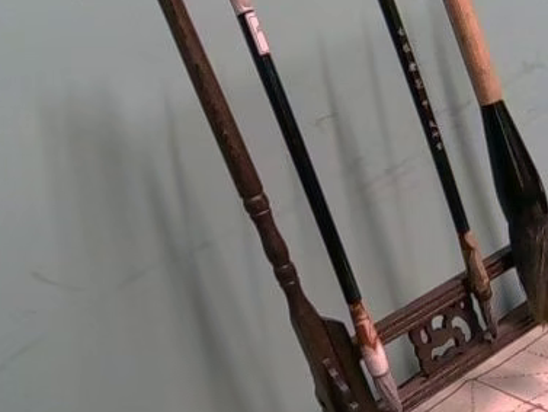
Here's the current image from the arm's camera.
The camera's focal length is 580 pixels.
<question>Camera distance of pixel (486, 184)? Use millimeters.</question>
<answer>I'd say 516 mm.</answer>
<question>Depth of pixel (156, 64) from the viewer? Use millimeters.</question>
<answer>It's roughly 412 mm from the lens.</answer>
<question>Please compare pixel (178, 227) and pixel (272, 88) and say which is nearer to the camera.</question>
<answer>That would be pixel (272, 88).</answer>
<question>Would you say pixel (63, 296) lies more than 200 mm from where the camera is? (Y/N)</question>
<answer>Y</answer>
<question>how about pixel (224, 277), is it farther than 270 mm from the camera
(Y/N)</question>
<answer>Y</answer>
